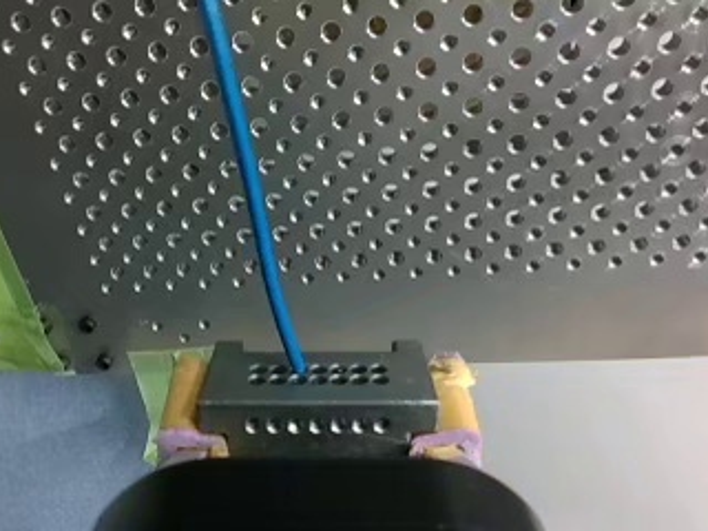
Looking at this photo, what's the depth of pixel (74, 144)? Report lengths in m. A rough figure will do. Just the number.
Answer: 0.33
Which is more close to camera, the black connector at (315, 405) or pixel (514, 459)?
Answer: black connector at (315, 405)
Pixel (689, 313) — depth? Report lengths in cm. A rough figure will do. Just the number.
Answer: 37
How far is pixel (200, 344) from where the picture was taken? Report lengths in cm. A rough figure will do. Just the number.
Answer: 40
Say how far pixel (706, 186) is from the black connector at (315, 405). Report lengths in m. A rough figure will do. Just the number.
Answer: 0.29
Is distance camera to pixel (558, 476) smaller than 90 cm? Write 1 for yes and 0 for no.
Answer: 1
